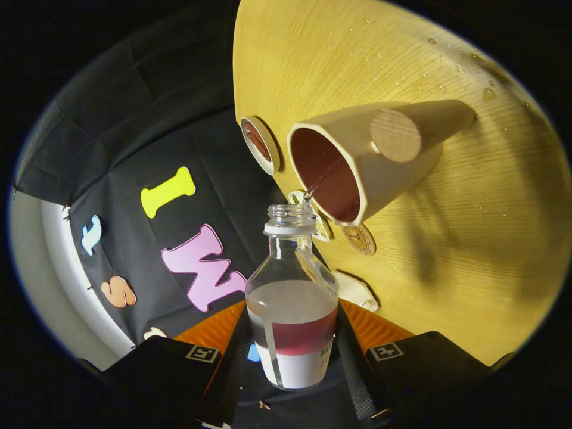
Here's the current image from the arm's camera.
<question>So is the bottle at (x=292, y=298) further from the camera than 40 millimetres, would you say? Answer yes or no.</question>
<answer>Yes</answer>
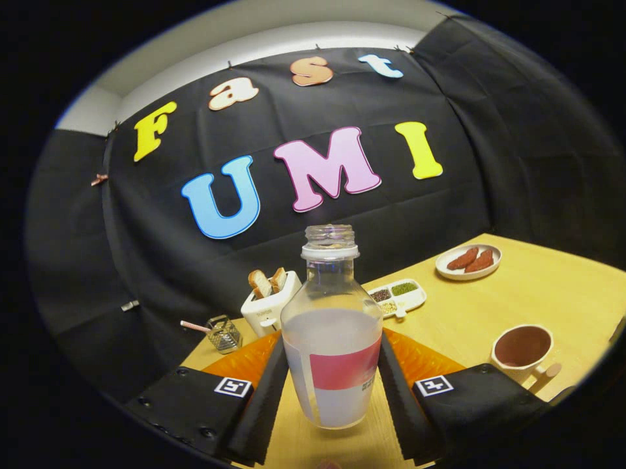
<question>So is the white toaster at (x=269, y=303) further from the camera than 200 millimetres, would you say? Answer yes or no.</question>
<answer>Yes</answer>
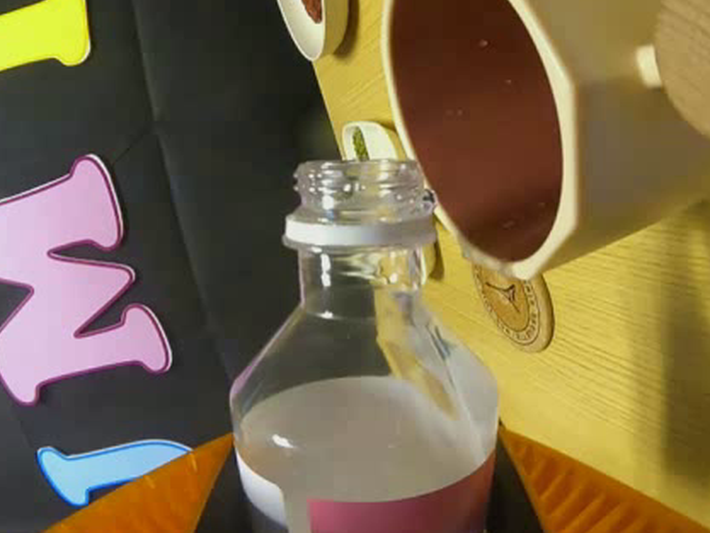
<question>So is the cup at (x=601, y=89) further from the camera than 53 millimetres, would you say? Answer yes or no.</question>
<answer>Yes</answer>
